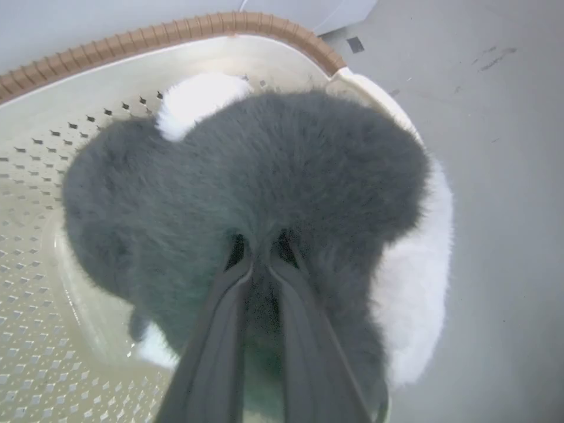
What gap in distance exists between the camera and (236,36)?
0.221 meters

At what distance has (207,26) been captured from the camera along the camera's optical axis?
8.23 inches

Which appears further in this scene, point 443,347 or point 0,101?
point 443,347

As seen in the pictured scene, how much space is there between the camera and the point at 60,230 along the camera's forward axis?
0.272m

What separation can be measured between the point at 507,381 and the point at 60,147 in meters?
0.551

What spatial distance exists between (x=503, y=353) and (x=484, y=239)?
0.143 m

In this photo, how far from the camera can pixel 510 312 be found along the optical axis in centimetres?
36.6

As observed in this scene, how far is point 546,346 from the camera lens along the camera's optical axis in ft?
1.196

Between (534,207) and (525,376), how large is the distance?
0.222m

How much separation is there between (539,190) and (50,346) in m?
0.602

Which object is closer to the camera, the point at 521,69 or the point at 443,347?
the point at 443,347

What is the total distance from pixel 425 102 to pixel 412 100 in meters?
0.018

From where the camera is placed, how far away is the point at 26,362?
0.629 feet

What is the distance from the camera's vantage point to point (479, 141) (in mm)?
409

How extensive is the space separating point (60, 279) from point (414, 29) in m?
0.523

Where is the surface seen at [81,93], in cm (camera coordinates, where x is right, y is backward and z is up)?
(-15.5, -21.2, 9.2)

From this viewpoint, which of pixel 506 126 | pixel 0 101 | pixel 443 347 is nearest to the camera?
pixel 0 101

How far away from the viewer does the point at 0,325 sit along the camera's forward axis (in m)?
0.193

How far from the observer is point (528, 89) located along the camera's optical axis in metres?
0.436

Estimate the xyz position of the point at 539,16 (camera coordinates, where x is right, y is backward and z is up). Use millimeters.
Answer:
(400, -454, 304)

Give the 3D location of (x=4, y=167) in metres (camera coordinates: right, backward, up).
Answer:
(-0.226, -0.214, 0.037)

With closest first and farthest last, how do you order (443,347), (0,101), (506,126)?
(0,101)
(443,347)
(506,126)

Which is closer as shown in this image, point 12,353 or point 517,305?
point 12,353
